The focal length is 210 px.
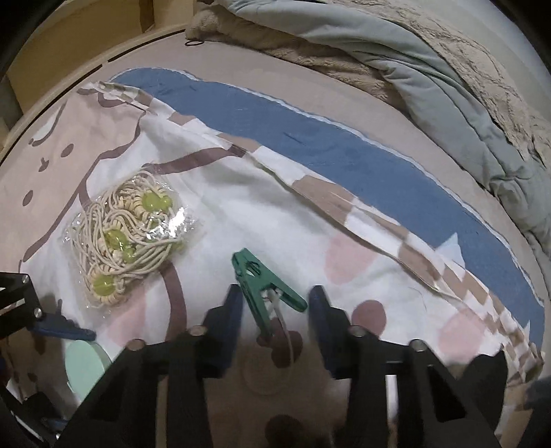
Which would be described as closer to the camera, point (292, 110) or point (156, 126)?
point (156, 126)

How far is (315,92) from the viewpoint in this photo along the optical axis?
0.835ft

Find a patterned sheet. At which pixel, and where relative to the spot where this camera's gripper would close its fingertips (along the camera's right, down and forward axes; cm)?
[282,220], offset (0.2, -4.6, 0.3)

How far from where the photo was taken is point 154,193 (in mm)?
129

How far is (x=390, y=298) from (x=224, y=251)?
0.350ft

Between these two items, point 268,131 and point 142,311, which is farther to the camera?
point 268,131

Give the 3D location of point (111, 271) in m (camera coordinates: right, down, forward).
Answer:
(-0.103, 0.022, 0.101)

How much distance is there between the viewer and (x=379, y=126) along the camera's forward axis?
0.771 ft

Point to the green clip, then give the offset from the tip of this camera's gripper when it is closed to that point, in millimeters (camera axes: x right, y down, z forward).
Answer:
(262, 287), offset (-9, -8, -14)

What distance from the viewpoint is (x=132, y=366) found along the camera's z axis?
0.049 m

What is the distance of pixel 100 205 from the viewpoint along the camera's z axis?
0.385 ft

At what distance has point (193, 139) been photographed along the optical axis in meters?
0.145

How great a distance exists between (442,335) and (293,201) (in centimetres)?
14.5

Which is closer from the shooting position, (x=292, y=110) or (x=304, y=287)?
(x=304, y=287)

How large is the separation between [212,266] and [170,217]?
0.043m

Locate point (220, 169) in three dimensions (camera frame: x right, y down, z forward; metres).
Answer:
(-0.039, -0.047, 0.138)

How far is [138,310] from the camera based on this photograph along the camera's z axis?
4.28 inches

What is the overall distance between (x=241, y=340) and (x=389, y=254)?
101 millimetres

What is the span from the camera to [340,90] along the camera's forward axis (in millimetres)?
273
